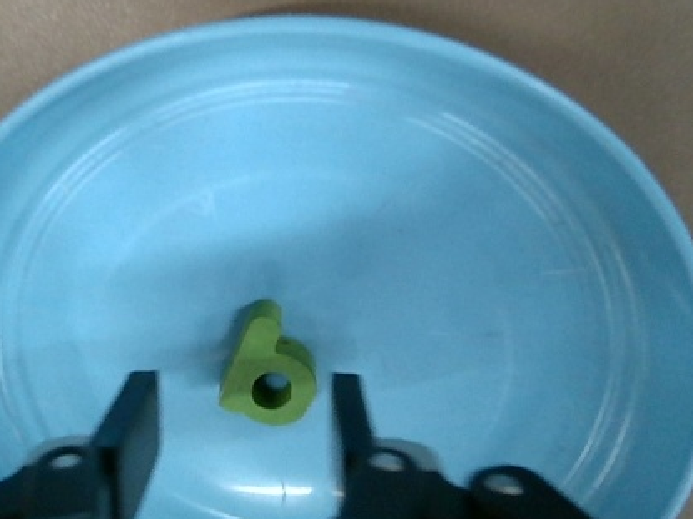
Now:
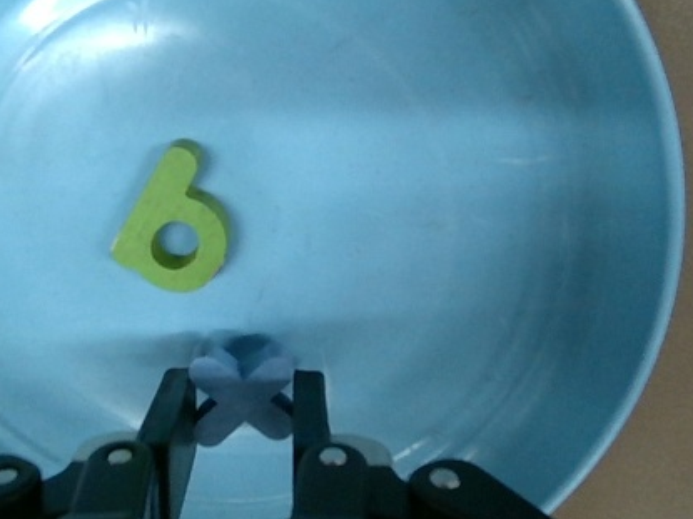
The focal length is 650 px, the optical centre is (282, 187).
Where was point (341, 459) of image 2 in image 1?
on the gripper
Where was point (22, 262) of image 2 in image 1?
hidden
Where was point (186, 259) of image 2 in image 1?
[282, 400]
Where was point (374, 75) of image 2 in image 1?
[424, 225]
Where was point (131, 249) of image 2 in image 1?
[235, 397]
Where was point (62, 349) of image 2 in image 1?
[185, 472]
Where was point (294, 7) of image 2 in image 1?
[346, 181]
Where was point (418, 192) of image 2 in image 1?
[475, 312]
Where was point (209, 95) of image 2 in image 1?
[282, 261]
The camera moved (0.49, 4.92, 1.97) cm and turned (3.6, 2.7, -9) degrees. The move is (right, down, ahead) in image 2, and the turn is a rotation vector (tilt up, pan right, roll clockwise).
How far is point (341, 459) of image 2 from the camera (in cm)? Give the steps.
In image 1: it moves with the camera, so can't triangulate
Estimated depth ≈ 11.7 cm
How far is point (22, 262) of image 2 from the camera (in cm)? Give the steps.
In image 1: hidden, so can't triangulate
Estimated depth ≈ 15.9 cm
